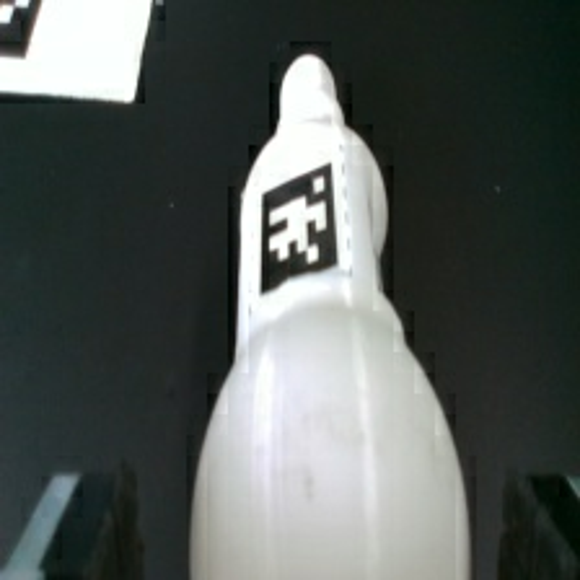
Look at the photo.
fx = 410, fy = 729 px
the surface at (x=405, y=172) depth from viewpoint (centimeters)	16
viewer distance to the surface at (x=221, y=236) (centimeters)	15
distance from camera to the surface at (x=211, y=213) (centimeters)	16
